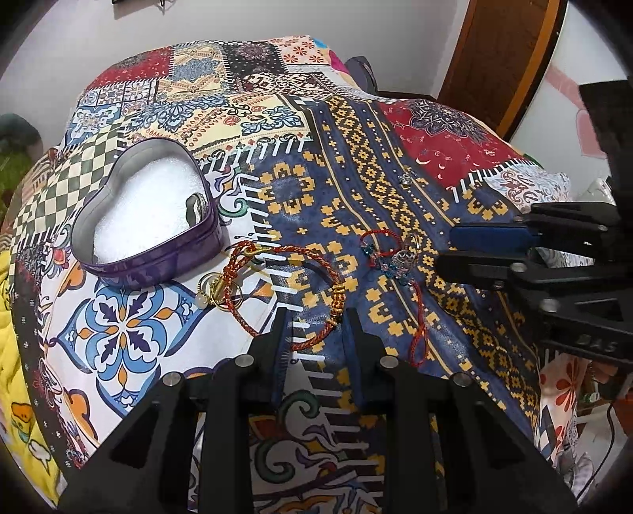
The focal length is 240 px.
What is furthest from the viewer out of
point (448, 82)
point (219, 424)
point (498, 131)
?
point (448, 82)

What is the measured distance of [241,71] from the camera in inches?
16.67

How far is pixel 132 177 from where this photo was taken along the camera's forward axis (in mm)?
126

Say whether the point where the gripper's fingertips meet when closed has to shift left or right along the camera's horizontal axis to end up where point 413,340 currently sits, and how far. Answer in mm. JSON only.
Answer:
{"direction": "right", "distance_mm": 53}

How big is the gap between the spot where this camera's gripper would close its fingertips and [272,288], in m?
0.029

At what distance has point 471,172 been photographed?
0.168m

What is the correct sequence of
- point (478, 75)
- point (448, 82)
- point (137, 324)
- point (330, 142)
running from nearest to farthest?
point (137, 324) < point (330, 142) < point (478, 75) < point (448, 82)

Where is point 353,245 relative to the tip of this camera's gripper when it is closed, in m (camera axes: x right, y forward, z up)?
(0.023, 0.019, 0.040)

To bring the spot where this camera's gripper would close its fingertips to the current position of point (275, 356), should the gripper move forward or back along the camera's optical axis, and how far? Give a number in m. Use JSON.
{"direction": "back", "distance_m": 0.048}

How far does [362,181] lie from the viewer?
19.1 cm

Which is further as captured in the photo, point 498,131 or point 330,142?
point 498,131

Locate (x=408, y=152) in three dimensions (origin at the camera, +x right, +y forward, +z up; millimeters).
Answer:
(90, 214, 102)

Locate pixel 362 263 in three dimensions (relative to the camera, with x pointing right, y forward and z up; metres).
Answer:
(0.027, 0.144, -0.005)

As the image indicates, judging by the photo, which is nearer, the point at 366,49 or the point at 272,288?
the point at 272,288

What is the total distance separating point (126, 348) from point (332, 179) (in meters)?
0.184

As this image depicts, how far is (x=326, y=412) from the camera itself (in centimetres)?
9.6

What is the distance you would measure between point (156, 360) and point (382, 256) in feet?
0.475

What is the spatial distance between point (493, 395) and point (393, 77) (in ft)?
6.728

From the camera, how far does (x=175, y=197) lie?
124mm

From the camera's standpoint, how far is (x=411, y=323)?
0.127 meters

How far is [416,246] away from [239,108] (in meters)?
0.196

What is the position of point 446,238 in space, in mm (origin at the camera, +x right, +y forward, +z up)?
(97, 165, 12)

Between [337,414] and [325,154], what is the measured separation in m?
0.183

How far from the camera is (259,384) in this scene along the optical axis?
69 millimetres

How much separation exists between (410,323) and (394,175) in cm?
13.3

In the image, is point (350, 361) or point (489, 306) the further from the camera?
point (489, 306)

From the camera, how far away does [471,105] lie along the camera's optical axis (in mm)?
1341
